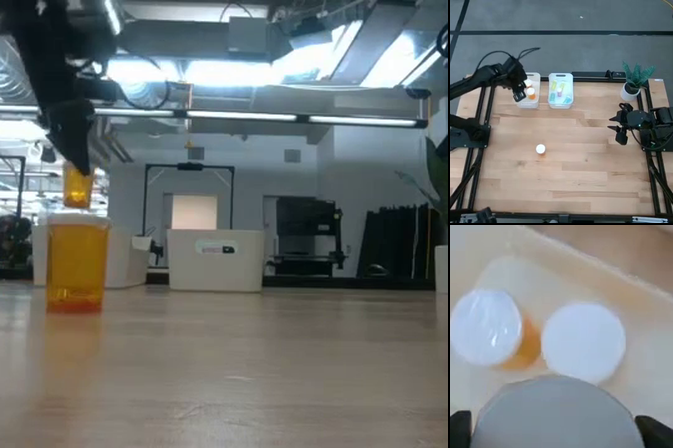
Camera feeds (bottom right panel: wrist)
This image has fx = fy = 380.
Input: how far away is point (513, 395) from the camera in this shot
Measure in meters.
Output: Its depth is about 0.091 meters.
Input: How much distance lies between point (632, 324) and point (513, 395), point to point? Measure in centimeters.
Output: The distance is about 18.8 centimeters.
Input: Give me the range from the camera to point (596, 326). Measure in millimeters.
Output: 192 millimeters, roughly.
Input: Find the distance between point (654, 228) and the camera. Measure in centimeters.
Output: Roughly 28.2 centimeters.
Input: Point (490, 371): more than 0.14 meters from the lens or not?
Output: yes
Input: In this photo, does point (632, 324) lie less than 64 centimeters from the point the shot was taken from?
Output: yes
